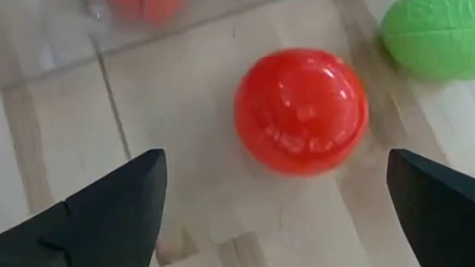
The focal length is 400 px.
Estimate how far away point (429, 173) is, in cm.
8.9
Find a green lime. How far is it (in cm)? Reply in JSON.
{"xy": [461, 27], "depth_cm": 16.6}
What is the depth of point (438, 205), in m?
0.085
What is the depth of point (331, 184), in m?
0.185
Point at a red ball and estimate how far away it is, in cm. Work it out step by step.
Position in the image: (302, 112)
Opposite edges: (235, 112), (368, 112)
Size in pixels = 368 − 235 = 133 px
Real size ≈ 5.3 cm
Depth = focal length × real size / size in pixels = 400 × 5.3 / 133 = 15.9 cm
